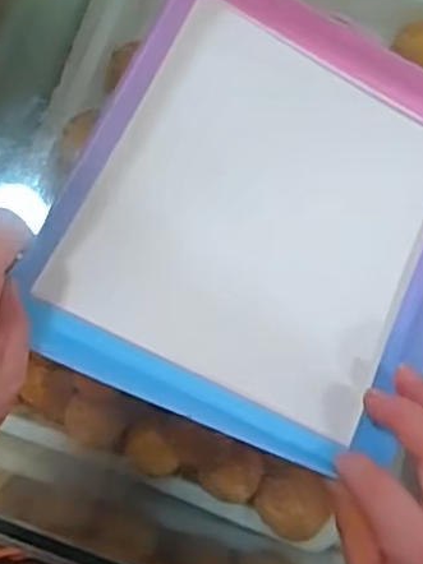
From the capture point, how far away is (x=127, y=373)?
42.4 centimetres

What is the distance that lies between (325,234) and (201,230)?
72mm

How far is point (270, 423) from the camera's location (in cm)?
43.4

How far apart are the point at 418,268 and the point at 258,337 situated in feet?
0.336

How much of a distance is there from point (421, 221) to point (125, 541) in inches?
14.77

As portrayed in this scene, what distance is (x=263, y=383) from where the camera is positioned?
438 mm

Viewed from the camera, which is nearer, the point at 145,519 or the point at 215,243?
the point at 215,243

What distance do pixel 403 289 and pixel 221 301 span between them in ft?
0.350

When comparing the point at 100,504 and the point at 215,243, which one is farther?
the point at 100,504

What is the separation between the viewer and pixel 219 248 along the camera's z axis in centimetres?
43.3

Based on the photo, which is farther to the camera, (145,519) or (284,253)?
(145,519)

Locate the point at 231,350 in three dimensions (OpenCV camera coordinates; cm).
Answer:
(1.1, 3.7, 43.7)

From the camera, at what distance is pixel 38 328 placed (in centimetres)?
41.0

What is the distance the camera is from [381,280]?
0.450 metres

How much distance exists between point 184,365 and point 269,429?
0.188 feet

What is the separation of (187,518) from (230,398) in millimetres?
275

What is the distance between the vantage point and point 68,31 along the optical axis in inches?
30.48

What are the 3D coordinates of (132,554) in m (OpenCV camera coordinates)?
(-0.067, 0.221, 0.655)

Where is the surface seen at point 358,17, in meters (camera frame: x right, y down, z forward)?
(0.157, -0.282, 0.780)

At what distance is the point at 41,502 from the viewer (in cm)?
66.4

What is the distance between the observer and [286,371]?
0.439 metres
